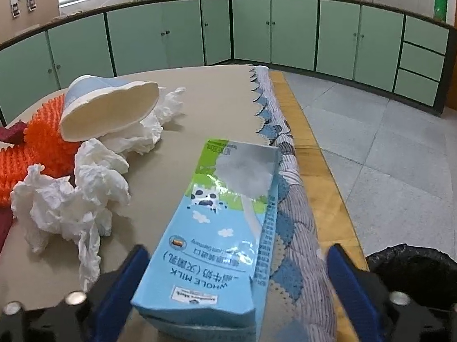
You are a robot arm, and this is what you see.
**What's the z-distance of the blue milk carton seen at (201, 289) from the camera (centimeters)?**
That's 8.9 cm.

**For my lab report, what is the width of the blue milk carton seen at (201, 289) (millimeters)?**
I'd put it at 55 mm.

